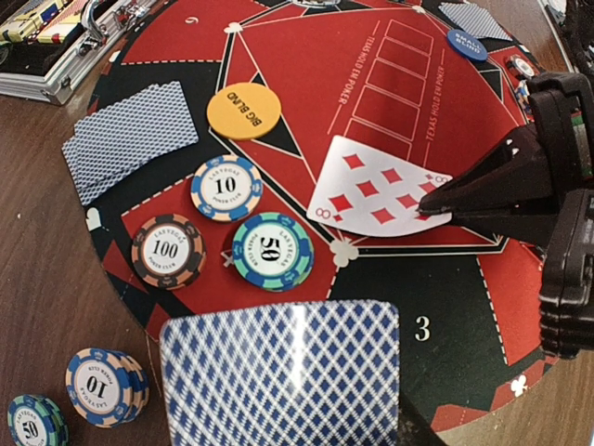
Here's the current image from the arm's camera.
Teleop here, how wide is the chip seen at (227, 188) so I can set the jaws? It measures about 3.9 cm.
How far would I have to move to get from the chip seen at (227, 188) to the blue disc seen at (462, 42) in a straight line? I'd say 27.7 cm.
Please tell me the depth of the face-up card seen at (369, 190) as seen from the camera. About 18.5 cm.
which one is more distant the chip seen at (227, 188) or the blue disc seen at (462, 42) The blue disc is the more distant one.
